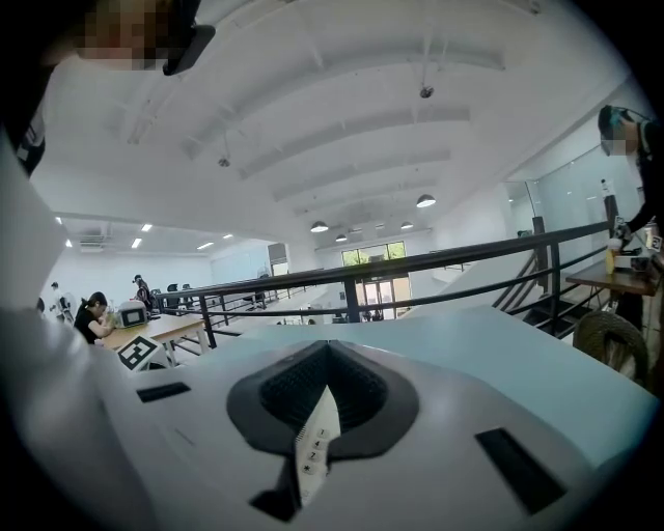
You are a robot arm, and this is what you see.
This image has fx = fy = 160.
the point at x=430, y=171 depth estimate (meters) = 4.1
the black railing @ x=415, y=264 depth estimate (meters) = 0.7
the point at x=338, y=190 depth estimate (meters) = 5.1
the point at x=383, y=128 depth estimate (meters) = 2.7
